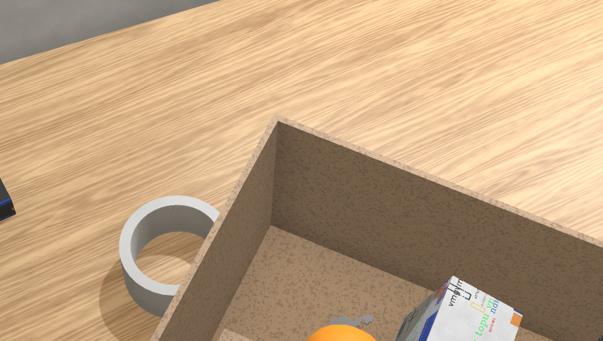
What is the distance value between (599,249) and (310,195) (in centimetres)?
24.1

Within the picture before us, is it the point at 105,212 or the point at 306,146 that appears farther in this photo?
the point at 105,212

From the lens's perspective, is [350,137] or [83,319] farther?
[350,137]

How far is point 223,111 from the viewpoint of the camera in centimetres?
105.1

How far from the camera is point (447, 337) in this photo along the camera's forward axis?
815mm

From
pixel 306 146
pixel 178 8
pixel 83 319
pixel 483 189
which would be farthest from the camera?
pixel 178 8

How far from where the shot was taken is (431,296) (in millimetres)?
872

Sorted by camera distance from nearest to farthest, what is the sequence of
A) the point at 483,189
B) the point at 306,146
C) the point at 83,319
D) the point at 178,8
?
the point at 306,146, the point at 83,319, the point at 483,189, the point at 178,8

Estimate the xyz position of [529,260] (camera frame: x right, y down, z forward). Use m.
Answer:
(0.178, 0.070, 0.855)

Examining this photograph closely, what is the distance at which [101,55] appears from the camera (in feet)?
3.53

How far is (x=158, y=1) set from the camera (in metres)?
1.08

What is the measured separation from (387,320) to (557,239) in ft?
0.62

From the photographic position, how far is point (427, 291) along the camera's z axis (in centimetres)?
95.9

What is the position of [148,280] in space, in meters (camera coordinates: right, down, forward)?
(-0.125, 0.091, 0.900)

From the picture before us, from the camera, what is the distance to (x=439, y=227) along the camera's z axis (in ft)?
2.86

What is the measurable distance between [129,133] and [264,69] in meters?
0.15

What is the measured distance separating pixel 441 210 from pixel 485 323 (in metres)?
0.09

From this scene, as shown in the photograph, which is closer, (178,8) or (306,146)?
(306,146)

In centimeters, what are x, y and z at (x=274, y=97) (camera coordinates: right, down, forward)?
(-2.7, -7.1, 106.3)

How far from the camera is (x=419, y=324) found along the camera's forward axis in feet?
2.83

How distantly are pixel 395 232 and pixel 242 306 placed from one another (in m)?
0.15

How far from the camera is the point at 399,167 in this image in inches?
32.57

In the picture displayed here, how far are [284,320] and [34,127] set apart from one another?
305 millimetres
